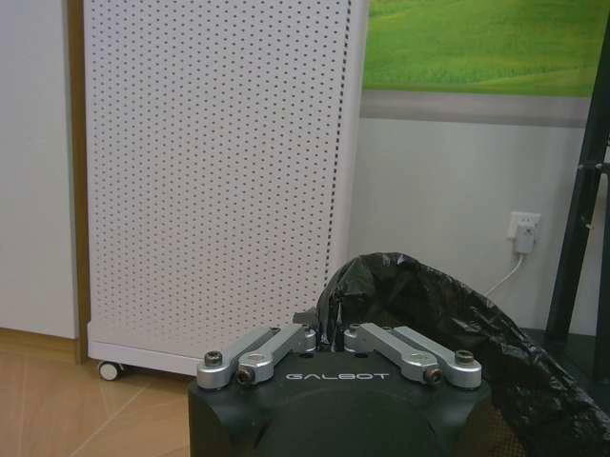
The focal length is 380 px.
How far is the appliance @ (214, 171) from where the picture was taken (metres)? 0.735 metres.
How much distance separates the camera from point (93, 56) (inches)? 29.2 inches.
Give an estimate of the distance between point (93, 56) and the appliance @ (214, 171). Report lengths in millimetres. 337 millimetres.
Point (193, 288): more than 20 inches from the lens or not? Yes.
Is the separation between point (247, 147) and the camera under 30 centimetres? No.
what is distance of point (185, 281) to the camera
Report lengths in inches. 30.9 inches.
